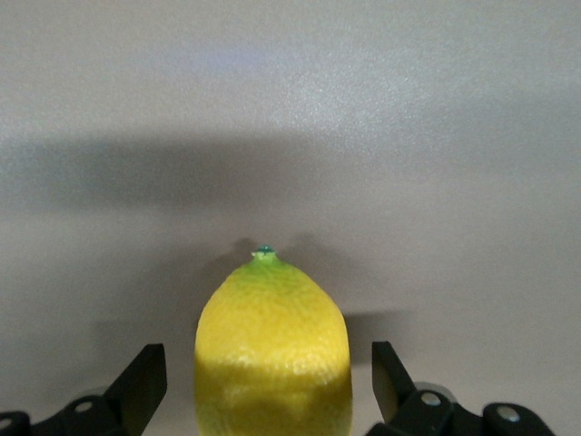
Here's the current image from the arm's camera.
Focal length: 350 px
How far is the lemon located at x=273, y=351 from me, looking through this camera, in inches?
4.2
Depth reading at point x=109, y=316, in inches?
6.2
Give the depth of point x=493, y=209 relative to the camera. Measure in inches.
6.1
